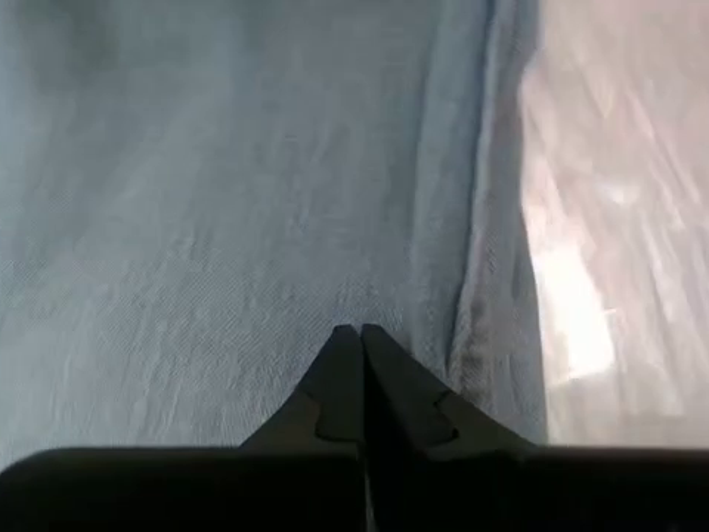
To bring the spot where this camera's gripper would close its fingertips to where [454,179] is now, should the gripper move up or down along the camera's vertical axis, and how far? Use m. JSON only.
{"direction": "up", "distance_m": 0.043}

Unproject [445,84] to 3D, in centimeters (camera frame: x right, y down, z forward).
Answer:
(2.6, -5.2, 14.1)

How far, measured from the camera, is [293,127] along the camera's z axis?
14.3 cm

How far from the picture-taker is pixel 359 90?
14.3cm

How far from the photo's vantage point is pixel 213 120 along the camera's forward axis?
0.477 feet

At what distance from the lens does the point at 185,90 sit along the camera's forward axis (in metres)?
0.15

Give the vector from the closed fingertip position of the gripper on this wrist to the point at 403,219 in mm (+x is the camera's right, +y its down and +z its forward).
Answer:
(13, -32, 24)

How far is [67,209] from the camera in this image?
0.14 meters

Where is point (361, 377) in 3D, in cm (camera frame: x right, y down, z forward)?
(0.1, 1.9, 8.1)

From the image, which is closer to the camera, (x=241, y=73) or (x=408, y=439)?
(x=408, y=439)

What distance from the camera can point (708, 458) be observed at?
38mm

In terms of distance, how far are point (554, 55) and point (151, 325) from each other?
141mm

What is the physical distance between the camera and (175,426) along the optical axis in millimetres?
125

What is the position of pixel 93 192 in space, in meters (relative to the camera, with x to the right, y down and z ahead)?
(-0.083, -0.023, 0.146)

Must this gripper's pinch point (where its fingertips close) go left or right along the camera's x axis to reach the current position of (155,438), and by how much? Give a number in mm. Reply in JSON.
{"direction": "left", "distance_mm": 54}

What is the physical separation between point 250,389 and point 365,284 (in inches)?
1.64

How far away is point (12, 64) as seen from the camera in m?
0.16

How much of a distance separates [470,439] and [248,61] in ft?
0.43

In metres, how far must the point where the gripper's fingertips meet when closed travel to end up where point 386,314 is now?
0.02

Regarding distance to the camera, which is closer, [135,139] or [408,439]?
[408,439]

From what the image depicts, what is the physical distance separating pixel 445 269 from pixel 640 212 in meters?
0.05

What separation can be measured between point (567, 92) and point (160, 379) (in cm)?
14.1

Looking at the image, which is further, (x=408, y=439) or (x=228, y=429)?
(x=228, y=429)

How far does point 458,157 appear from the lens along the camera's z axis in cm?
13.6

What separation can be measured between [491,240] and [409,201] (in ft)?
0.08
